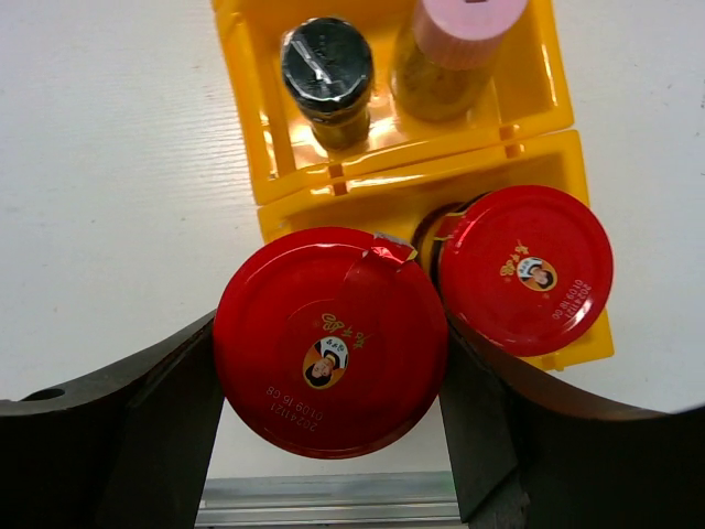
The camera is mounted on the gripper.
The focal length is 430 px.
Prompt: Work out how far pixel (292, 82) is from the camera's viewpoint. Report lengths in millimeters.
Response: 186 mm

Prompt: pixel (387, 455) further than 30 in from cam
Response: no

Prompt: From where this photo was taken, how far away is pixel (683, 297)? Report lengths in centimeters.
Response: 29.4 cm

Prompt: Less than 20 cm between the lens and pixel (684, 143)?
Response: no

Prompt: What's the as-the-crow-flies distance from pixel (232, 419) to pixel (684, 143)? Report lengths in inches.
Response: 14.4 in

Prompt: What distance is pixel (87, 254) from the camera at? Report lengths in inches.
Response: 12.3 in

